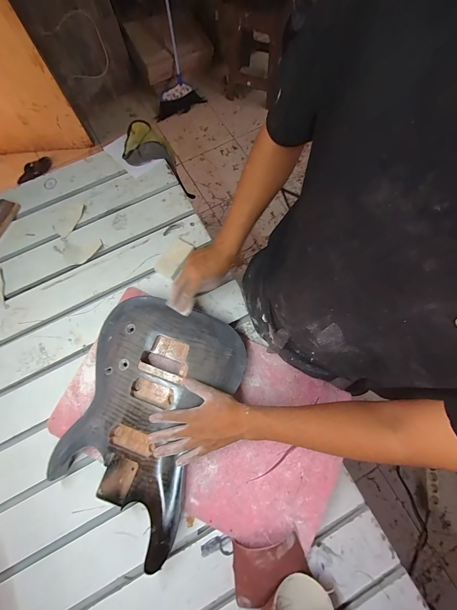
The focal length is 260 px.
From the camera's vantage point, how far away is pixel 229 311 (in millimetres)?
600

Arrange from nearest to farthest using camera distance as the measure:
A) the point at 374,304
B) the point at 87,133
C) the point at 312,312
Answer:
1. the point at 374,304
2. the point at 312,312
3. the point at 87,133

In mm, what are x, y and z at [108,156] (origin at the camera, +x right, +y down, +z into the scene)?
(-325, -403, 718)

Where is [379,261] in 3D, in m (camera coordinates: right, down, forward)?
(0.141, -0.041, 0.247)

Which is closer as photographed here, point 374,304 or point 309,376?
point 374,304

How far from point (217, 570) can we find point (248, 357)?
37.4 centimetres

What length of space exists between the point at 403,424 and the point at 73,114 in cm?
205.7

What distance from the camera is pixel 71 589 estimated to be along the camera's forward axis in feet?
1.506

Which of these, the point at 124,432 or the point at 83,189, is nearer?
the point at 124,432

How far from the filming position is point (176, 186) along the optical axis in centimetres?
70.1

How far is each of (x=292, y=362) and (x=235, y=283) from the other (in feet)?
0.749

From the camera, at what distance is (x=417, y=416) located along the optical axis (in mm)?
303

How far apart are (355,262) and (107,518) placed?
60.6cm

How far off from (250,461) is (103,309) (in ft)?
1.467

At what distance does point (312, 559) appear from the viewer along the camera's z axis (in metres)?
0.461

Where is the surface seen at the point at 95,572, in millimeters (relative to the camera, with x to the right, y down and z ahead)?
(-233, 470, 464)

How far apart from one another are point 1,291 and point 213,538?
69.1 centimetres

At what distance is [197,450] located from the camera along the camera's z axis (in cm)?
46.7

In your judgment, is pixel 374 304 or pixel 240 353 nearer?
pixel 374 304

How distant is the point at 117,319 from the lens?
54.8 centimetres

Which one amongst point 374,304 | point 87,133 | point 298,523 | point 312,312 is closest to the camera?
point 374,304

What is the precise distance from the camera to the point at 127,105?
1797 millimetres

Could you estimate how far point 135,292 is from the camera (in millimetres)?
615
